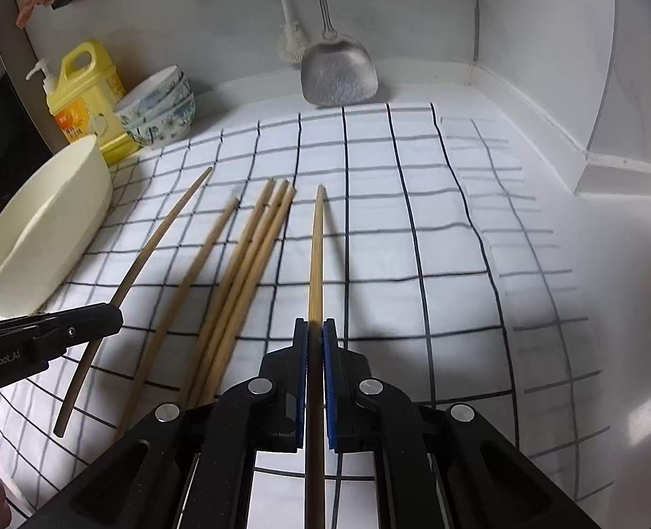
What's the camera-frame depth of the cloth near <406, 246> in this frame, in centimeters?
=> About 19.5 cm
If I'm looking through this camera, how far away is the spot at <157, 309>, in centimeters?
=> About 19.4 cm
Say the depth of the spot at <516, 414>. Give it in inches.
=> About 4.7 in
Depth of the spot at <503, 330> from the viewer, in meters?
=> About 0.149 m
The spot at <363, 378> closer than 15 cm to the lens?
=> Yes
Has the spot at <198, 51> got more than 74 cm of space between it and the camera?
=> No
